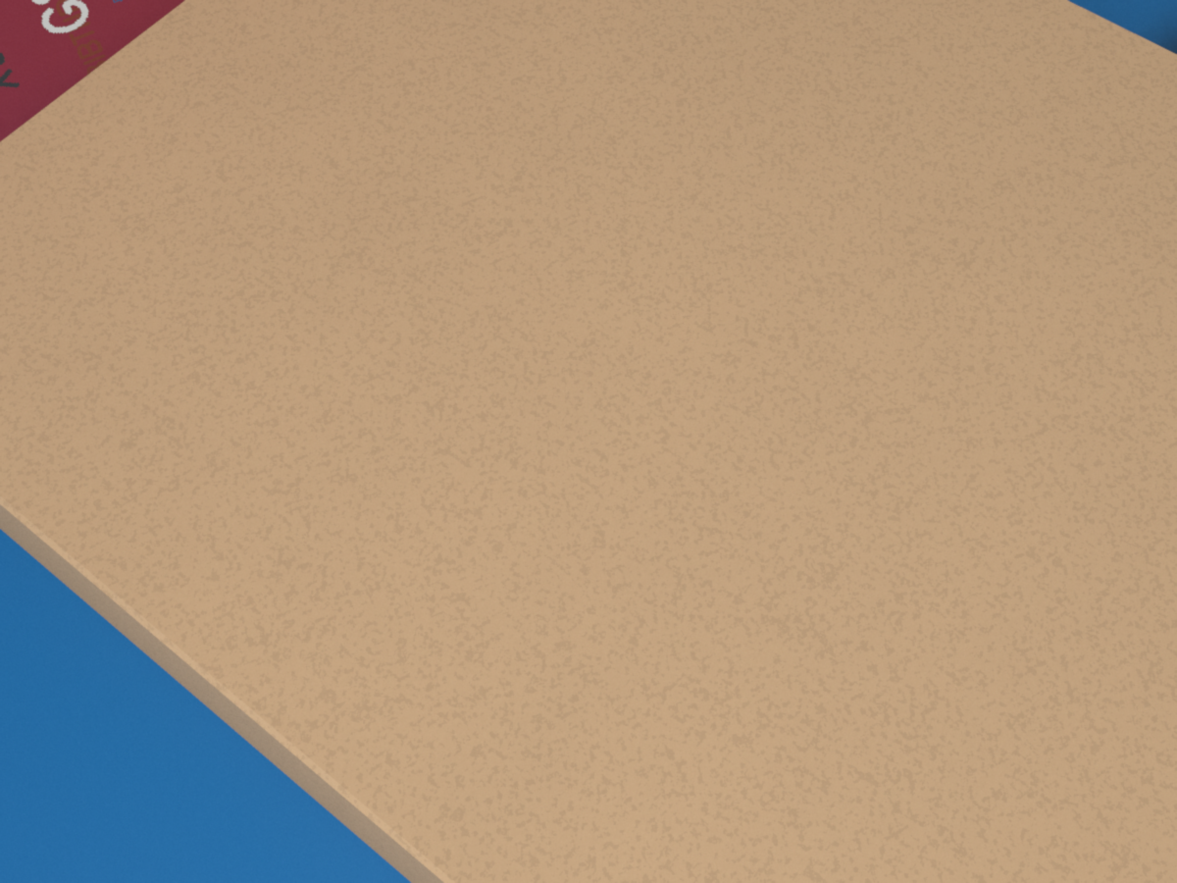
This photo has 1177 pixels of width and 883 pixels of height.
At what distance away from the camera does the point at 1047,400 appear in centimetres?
17.7

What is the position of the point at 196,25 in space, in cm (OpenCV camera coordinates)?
(-6.7, -7.1, 21.0)

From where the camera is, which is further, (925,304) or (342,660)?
(925,304)

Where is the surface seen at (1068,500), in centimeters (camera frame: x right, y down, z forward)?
(6.7, 0.8, 17.0)

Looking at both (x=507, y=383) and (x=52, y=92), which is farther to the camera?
(x=52, y=92)

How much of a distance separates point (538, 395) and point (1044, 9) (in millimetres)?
117

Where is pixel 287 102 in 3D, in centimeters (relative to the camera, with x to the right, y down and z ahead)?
(-5.0, -5.6, 20.2)

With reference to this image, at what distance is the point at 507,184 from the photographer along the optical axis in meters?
0.195

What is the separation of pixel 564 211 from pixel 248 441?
0.060 meters

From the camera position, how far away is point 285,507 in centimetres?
16.8

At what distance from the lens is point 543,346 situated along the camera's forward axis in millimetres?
181

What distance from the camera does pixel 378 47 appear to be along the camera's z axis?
0.208 meters

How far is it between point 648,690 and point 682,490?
1.14 inches

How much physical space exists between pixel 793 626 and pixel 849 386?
1.51 inches

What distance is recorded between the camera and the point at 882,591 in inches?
6.43

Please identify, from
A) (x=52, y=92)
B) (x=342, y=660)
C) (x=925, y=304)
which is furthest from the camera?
(x=52, y=92)

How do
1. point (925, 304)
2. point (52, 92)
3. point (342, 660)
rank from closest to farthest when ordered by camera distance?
1. point (342, 660)
2. point (925, 304)
3. point (52, 92)

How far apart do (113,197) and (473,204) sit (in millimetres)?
57

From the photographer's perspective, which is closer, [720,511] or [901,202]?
[720,511]

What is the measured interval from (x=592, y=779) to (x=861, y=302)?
8.2cm

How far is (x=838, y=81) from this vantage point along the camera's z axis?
8.10 inches

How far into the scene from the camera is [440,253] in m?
0.188

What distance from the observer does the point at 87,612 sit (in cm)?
24.0
